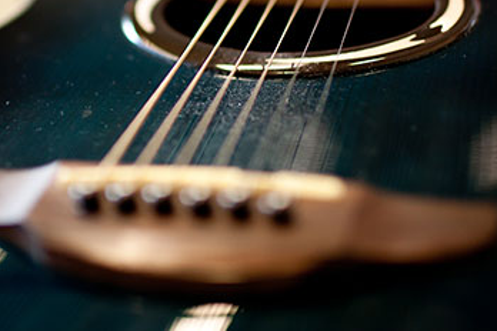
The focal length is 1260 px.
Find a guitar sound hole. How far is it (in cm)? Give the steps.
Position in the image: (309, 39)
Edge pixels: (123, 24), (474, 16)
Apparent span = √((474 - 123)² + (24 - 16)²) = 351 px
Actual span ≈ 13.9 cm
Distance = focal length × actual span / apparent span = 1260 × 13.9 / 351 = 49.9 cm
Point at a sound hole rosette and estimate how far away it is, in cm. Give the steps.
Position in the image: (313, 62)
Edge pixels: (122, 27), (476, 19)
Apparent span = √((476 - 122)² + (27 - 19)²) = 354 px
Actual span ≈ 13.0 cm
Distance = focal length × actual span / apparent span = 1260 × 13.0 / 354 = 46.3 cm
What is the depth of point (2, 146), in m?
0.399
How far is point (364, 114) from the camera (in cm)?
39.9
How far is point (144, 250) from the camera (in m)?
0.345
